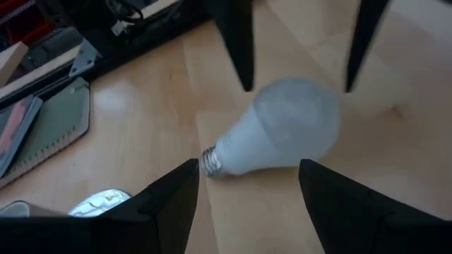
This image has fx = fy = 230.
How far does the hand have to reach forward to get level with the white lightbulb? A rough figure will do. Write numbers in words.
Answer: four centimetres
The white lightbulb sits on which side of the fingers, left or right?
Answer: right
